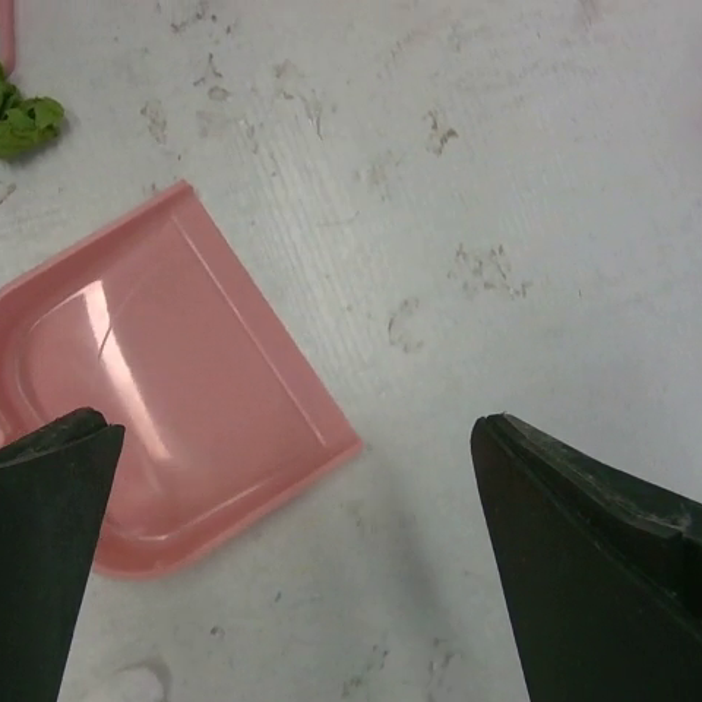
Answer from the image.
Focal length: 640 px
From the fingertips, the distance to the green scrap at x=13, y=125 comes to 0.215 metres.
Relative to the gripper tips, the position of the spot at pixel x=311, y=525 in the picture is lower.
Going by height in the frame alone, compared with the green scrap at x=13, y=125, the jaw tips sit lower.
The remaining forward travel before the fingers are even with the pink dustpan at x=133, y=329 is 0.112 metres.
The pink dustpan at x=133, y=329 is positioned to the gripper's left.
